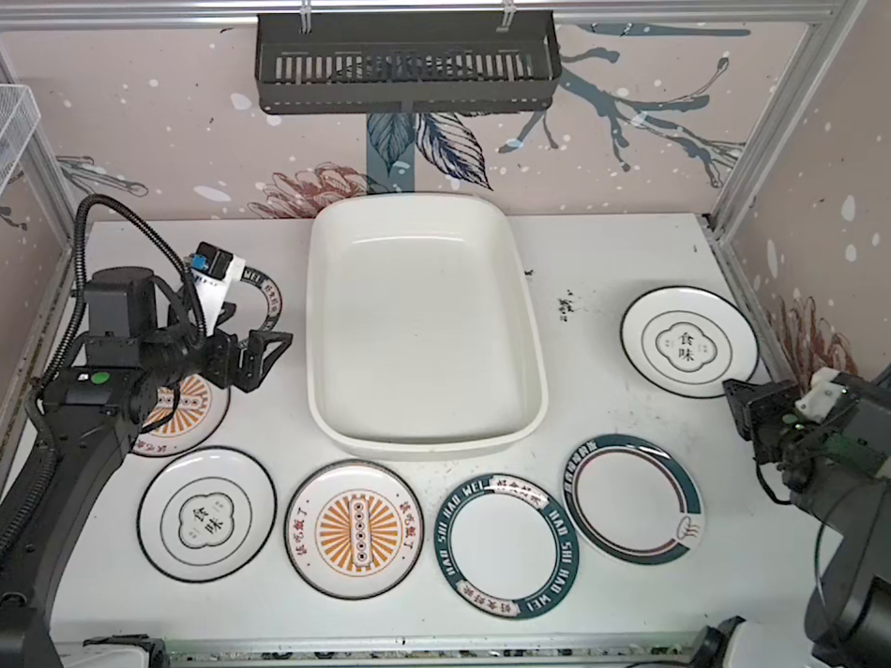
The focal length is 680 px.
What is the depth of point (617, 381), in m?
1.018
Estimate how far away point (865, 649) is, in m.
0.443
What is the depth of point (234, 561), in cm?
84.8
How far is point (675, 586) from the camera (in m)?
0.837
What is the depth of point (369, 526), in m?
0.883
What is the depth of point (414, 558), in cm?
84.2
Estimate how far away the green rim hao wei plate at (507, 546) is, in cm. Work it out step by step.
True size ≈ 17.8 cm
Edge pixels: (507, 472), (507, 619)
Size in pixels = 619 − 472 = 147 px
Depth = focal length × true size / size in pixels = 680 × 17.8 / 147 = 82.3 cm
